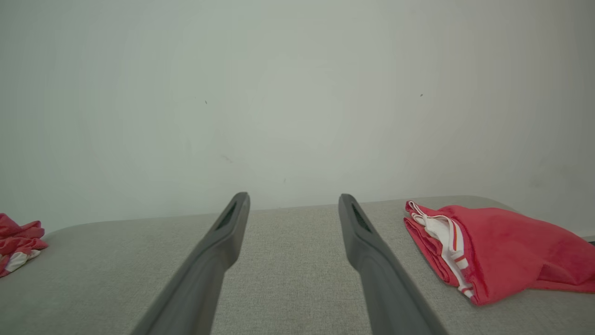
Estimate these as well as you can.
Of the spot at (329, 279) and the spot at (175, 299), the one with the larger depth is the spot at (329, 279).
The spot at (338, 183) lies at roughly 67.9 centimetres from the camera.
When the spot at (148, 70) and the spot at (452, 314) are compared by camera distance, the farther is the spot at (148, 70).
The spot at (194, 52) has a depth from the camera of 59.2 centimetres.
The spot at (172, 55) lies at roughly 59.8 centimetres from the camera.
